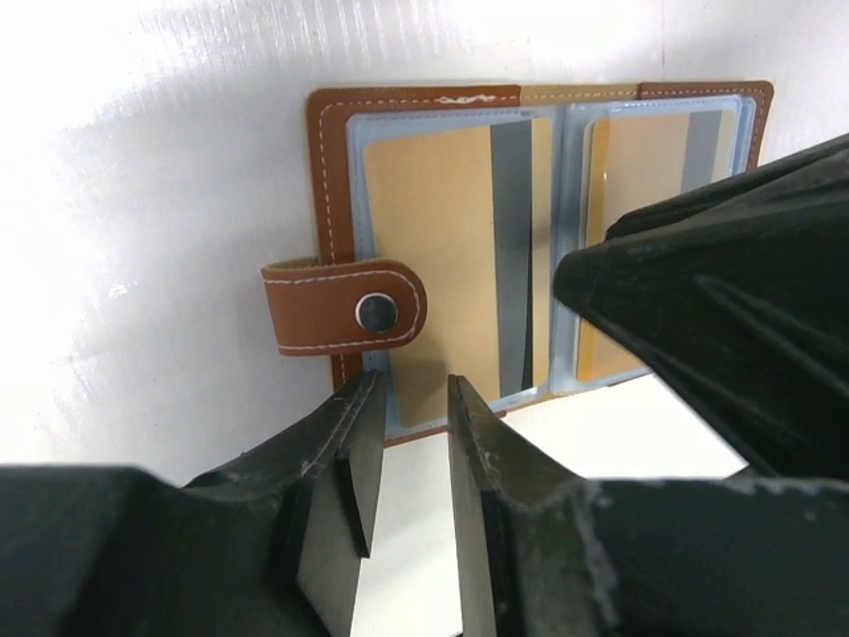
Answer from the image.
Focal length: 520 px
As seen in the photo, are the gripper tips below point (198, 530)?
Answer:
No.
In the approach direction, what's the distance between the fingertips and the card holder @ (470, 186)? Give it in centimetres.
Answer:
Approximately 4.0 cm.
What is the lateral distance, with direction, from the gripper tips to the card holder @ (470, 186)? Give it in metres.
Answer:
Right by 0.017 m.
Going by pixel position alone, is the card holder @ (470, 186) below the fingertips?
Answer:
No.
